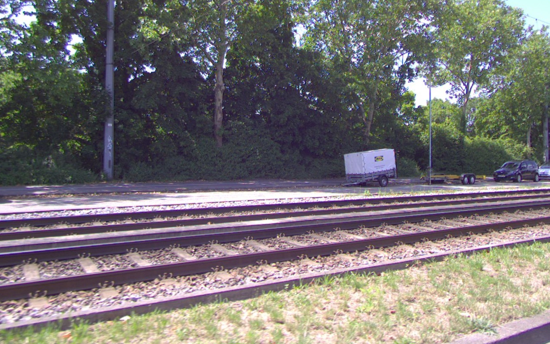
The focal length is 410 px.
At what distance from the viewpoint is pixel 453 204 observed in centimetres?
1156

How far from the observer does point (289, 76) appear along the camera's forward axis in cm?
2532

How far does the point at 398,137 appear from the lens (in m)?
36.2

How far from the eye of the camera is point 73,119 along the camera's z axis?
21.4 metres

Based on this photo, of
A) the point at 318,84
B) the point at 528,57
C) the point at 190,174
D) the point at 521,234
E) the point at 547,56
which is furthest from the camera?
the point at 547,56

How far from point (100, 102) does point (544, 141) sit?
49.0 m

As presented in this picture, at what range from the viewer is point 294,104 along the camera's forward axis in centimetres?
2626

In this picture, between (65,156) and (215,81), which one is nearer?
(65,156)

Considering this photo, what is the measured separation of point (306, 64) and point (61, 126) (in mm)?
14574

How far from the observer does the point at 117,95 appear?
24367 mm

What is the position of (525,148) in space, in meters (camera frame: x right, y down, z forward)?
(26.08, -2.40, 44.56)

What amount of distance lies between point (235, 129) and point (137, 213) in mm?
16031

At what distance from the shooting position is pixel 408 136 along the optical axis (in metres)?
36.8

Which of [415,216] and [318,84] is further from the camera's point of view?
[318,84]

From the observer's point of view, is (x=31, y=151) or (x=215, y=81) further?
(x=215, y=81)

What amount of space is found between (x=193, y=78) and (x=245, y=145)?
5090mm

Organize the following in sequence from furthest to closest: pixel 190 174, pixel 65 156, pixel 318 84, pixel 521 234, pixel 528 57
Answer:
pixel 528 57 > pixel 318 84 > pixel 190 174 > pixel 65 156 > pixel 521 234

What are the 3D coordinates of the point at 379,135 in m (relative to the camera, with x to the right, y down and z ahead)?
(8.74, -3.00, 35.30)

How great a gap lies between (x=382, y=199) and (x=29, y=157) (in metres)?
16.5

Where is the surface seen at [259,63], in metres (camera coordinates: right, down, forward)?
(-1.10, -7.15, 28.19)

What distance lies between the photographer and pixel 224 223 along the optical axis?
7748 millimetres

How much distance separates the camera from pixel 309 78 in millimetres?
30958

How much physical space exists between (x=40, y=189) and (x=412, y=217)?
13421mm
